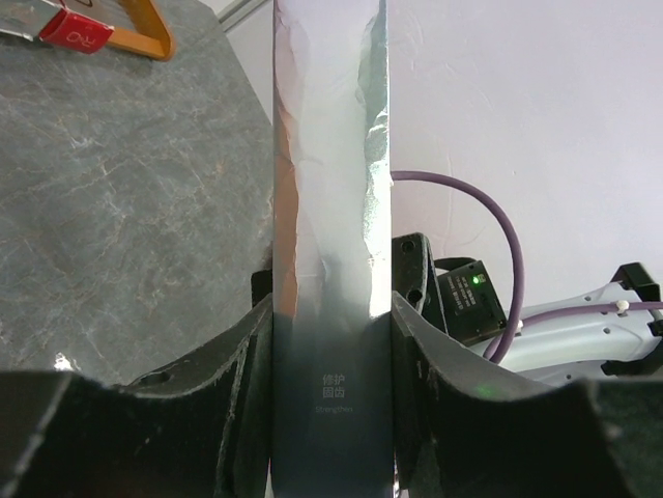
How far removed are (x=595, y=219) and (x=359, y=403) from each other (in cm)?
77.8

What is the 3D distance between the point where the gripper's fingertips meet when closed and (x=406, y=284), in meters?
0.086

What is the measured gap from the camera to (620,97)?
0.676m

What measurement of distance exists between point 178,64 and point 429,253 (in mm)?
509

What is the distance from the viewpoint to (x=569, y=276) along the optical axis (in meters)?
0.762

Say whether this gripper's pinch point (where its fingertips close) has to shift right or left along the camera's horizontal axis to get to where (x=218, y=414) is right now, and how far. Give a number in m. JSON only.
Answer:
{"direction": "left", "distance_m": 0.017}

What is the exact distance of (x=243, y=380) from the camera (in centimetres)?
8.2

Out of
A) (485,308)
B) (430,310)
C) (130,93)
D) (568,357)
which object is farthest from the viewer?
(130,93)

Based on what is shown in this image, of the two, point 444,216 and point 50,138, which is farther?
point 444,216

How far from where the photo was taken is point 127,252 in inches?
14.06

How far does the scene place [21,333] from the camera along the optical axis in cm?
25.6

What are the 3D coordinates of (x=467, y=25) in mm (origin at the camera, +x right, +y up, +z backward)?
(231, 398, -712)

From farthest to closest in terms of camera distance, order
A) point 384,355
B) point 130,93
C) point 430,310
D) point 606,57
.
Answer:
point 606,57
point 130,93
point 430,310
point 384,355

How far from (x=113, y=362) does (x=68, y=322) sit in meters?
0.044

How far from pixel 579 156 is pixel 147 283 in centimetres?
72.1

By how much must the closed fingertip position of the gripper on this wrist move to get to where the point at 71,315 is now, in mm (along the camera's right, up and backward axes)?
(-189, -28, -140)

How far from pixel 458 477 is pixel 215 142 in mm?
579

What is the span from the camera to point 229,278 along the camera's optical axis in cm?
47.3

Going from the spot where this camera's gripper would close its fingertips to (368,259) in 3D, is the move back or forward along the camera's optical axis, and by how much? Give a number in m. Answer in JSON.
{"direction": "back", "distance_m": 0.033}

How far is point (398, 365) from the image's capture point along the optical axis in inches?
3.91

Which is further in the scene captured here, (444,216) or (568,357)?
(444,216)

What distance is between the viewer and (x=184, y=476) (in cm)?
5.9

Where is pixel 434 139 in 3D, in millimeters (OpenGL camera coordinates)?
(184, 210, -767)

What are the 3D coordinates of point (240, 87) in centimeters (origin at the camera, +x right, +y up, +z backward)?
(-17.7, 29.9, -74.2)

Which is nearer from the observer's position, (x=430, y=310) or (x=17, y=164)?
(x=430, y=310)

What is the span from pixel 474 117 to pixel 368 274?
0.717 metres

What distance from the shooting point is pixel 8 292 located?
0.850 ft
